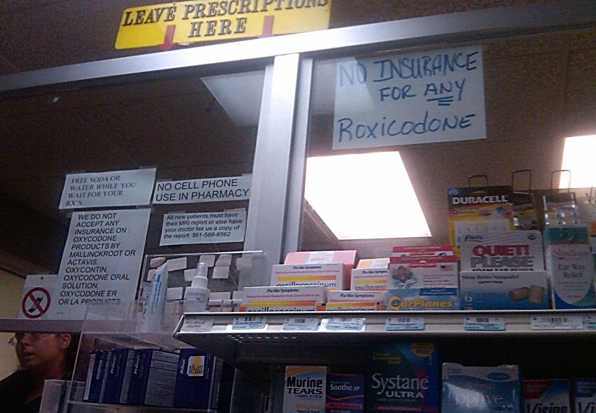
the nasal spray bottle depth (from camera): 1337 mm
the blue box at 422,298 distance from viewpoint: 1109 mm
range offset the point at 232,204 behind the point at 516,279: 514 mm
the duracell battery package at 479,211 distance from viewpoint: 1196 mm
